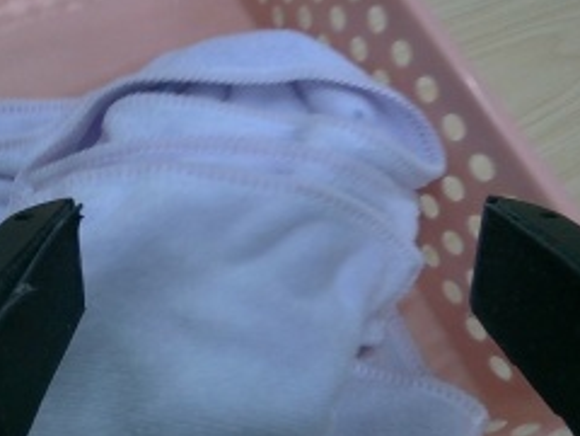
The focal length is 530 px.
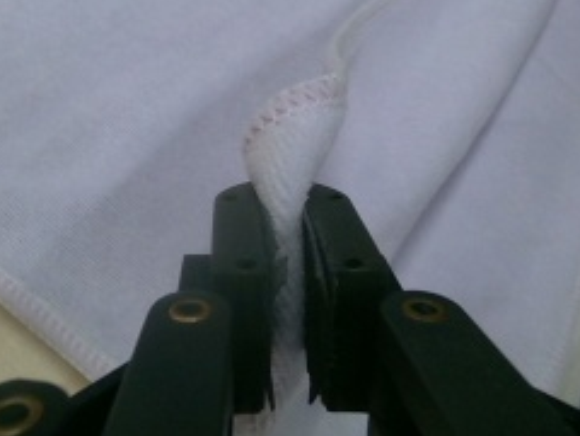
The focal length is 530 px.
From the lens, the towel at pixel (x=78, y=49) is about 7 inches away.
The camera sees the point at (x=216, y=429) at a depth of 2 inches.
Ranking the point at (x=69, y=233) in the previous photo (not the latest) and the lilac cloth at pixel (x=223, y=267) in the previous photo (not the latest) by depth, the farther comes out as the lilac cloth at pixel (x=223, y=267) in the previous photo (not the latest).
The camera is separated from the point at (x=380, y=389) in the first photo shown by 7 inches.
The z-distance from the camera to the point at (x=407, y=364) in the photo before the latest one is 8 inches.
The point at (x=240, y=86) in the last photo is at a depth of 8 inches.
